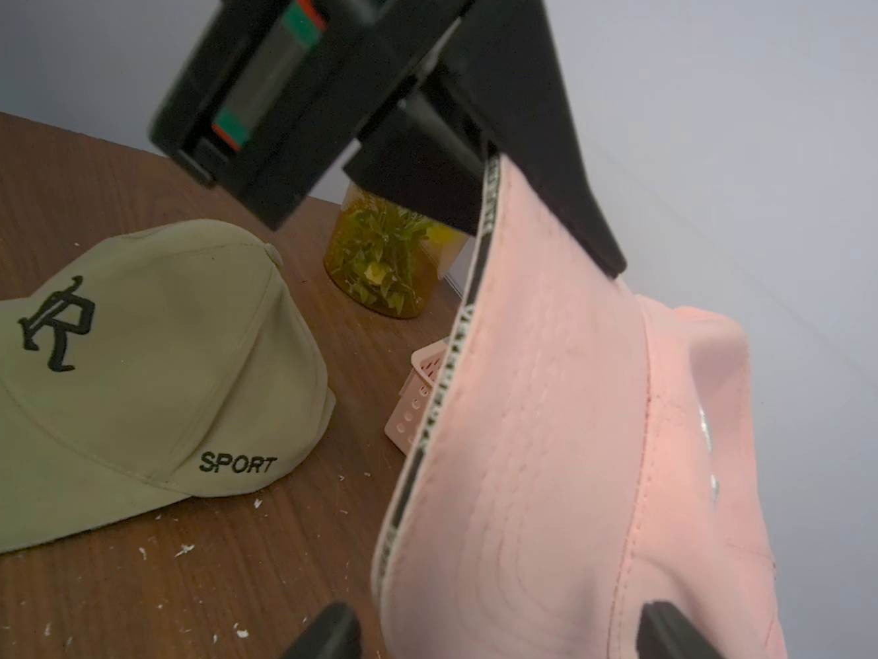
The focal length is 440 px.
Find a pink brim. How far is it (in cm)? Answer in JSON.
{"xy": [551, 455], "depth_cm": 10.4}
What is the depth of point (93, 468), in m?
0.257
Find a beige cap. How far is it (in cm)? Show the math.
Position in the image: (86, 385)
Edge pixels: (35, 291), (94, 528)
Apparent size = sqrt((94 - 35)**2 + (528 - 291)**2) = 244 px
Real size ~ 13.7 cm
Distance from the camera = focal length * real size / apparent size = 440 * 13.7 / 244 = 24.7 cm
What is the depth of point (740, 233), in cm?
50.5
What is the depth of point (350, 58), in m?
0.090
